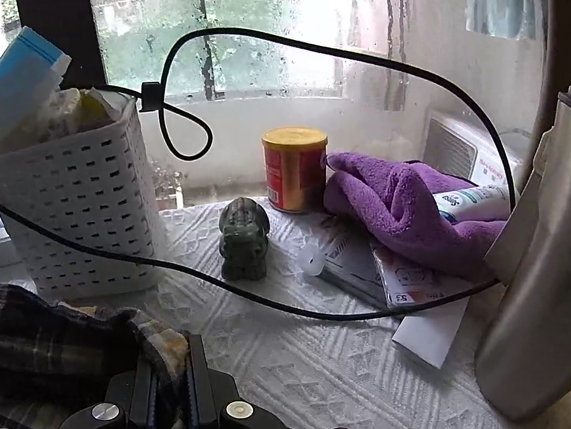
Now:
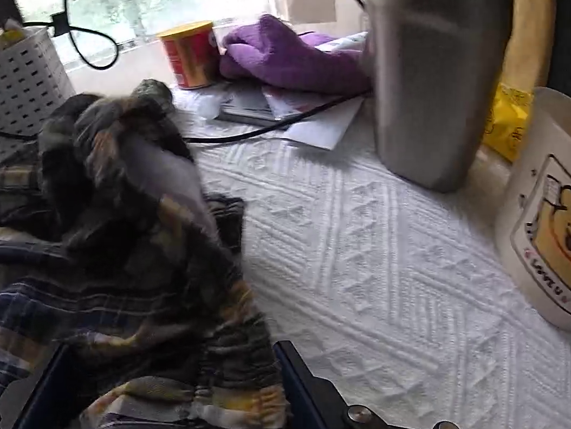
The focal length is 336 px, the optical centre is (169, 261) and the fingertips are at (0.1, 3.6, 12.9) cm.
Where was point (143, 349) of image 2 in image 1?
out of view
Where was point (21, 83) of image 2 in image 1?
[94, 182]
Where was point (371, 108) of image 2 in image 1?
[487, 310]
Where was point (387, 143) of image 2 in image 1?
[490, 359]
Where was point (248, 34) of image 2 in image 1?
[369, 169]
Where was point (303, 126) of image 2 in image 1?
[413, 324]
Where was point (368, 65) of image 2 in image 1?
[498, 262]
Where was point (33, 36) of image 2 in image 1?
[121, 121]
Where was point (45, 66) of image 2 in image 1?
[129, 165]
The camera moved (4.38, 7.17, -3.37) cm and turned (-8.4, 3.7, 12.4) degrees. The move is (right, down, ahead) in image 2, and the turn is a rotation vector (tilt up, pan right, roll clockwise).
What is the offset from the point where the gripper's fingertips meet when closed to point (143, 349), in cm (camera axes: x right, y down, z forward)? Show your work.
Match in image 1: out of view, so can't triangulate
Depth by eye ≈ 10.6 cm
Right of the camera = (x - centre x) * depth / focal length = (143 - 169) * 10.6 / 336 = -0.8 cm
Down from the camera = (y - centre y) * depth / focal length = (349 - 261) * 10.6 / 336 = 2.8 cm
From the fingertips = (right, down, depth) - fingertips = (-0.8, 2.8, 10.6) - (0.1, 3.6, 12.9) = (-0.9, -0.8, -2.3) cm
Would closing now pinch that exact spot? maybe
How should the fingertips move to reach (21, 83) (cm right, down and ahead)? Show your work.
Match in image 1: (94, 182)
Lens distortion: too large to triangulate
Depth by eye ≈ 20.2 cm
Right of the camera ≈ -10.8 cm
Down from the camera ≈ -13.0 cm
From the fingertips = (right, down, depth) - fingertips = (-10.8, -13.0, 20.2) - (0.1, 3.6, 12.9) = (-10.9, -16.6, 7.3) cm
Would closing now pinch that exact spot? no
